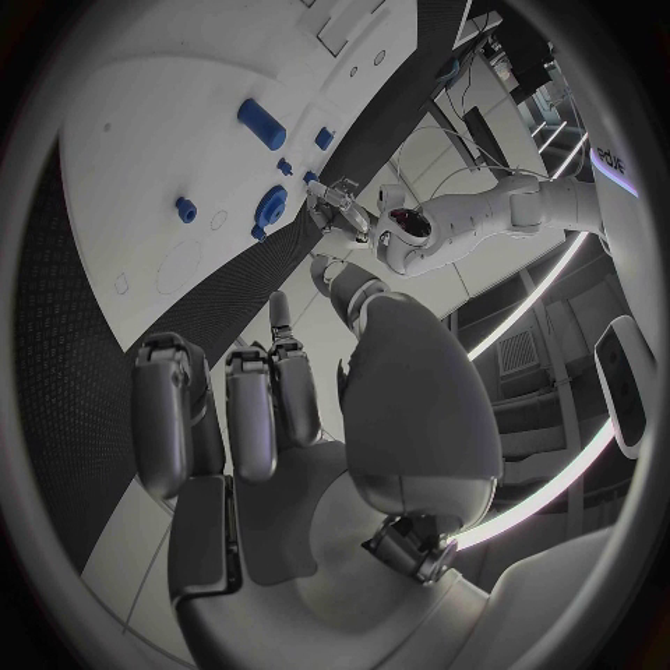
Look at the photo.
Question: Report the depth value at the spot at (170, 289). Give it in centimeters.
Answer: 17.4 centimeters

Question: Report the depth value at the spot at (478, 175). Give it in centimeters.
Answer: 91.4 centimeters

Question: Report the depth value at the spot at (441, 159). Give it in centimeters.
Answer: 99.6 centimeters

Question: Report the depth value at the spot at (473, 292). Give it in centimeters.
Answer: 127.0 centimeters

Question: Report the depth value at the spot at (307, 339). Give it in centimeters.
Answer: 154.1 centimeters

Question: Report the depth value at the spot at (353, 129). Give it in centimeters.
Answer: 29.8 centimeters

